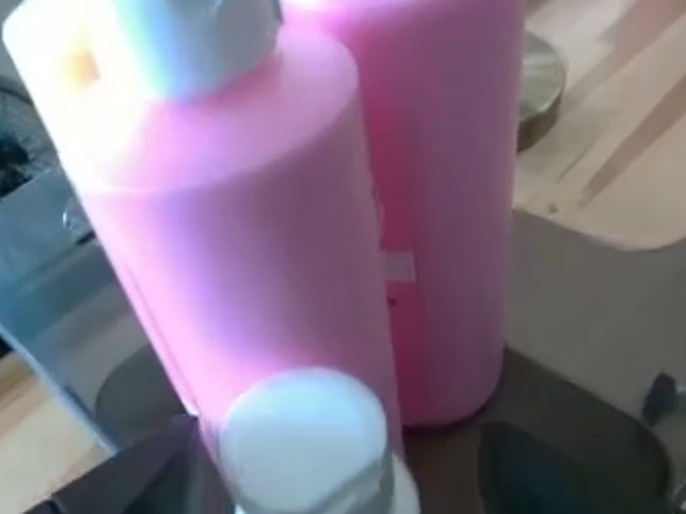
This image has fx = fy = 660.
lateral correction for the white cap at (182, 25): left
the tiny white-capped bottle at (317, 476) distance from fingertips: 0.7in
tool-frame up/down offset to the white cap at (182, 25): up 2.5in
